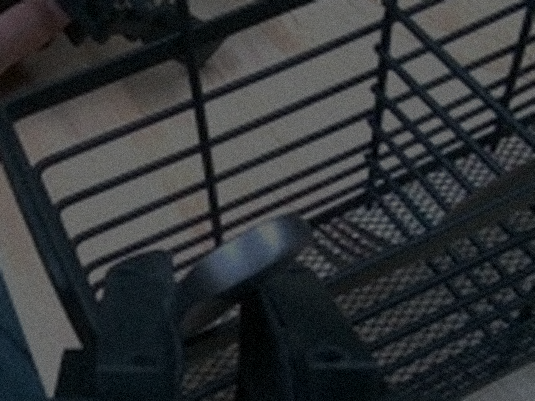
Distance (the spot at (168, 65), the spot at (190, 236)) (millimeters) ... 116
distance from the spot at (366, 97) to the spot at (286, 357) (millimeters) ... 277
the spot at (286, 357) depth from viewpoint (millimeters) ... 78
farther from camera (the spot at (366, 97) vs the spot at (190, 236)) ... spot at (366, 97)
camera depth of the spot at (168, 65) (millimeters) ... 371
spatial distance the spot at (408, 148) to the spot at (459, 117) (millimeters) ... 28
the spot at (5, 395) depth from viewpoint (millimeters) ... 345
